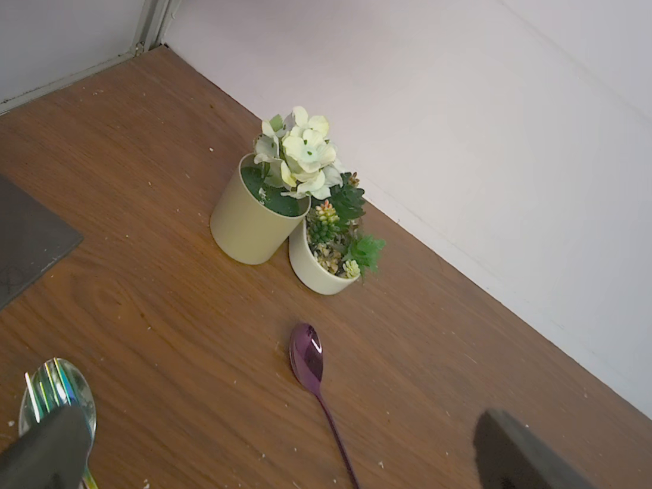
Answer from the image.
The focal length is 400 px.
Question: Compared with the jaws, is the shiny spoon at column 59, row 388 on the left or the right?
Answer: Left

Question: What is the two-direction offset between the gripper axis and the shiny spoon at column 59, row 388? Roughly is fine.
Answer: 0.14 m left and 0.13 m down

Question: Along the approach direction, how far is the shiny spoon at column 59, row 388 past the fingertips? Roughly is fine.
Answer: Roughly 0.11 m

